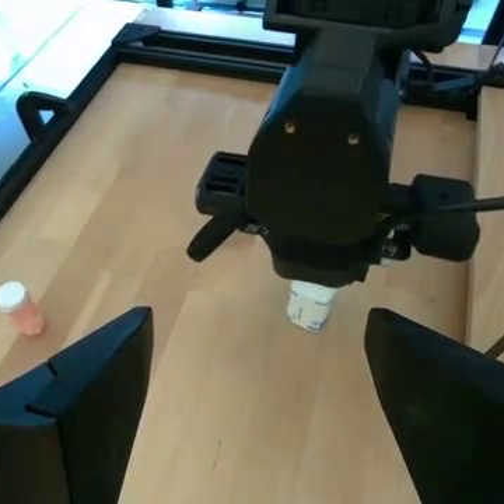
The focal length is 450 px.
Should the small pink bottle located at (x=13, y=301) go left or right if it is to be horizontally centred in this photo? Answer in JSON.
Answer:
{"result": "right"}
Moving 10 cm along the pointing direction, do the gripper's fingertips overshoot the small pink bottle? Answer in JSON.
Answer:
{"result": false}
